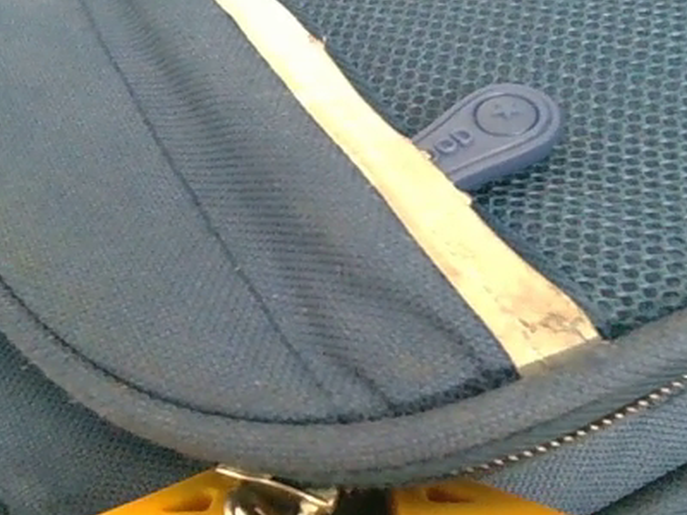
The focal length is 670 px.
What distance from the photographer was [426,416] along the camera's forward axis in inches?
2.75

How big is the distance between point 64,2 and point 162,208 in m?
0.046

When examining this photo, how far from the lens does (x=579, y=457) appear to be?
82 millimetres

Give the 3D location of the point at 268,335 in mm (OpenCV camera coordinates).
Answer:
(-9, 9, 77)

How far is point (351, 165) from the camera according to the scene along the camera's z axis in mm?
83

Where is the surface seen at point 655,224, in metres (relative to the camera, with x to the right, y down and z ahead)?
(0.036, -0.004, 0.080)

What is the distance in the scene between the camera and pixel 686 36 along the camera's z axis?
0.100m

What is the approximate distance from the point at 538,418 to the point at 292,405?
0.083 ft

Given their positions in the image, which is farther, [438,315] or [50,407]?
[50,407]

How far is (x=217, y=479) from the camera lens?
84 millimetres

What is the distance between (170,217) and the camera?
8.7 cm

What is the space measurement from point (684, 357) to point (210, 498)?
0.055 m

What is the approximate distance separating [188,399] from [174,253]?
20 millimetres

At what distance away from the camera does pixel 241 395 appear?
7.3cm

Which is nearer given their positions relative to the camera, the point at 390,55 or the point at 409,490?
the point at 409,490

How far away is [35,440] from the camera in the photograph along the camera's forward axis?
96mm

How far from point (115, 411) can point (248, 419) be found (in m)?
0.016

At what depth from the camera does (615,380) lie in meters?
0.071

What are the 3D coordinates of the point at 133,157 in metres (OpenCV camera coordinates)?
(-0.029, -0.014, 0.092)

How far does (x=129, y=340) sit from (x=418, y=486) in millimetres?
39
